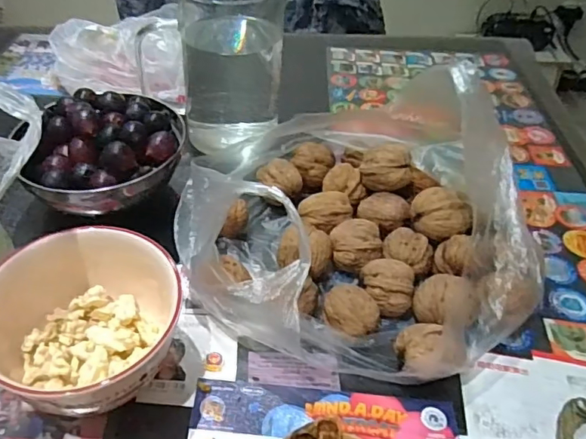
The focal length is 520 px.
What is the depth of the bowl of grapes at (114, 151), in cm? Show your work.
Edge pixels: (26, 162), (179, 162)
Actual span ≈ 12.8 cm
Apparent span = 179 − 26 = 153 px
Depth = focal length × actual span / apparent span = 520 × 12.8 / 153 = 43.5 cm
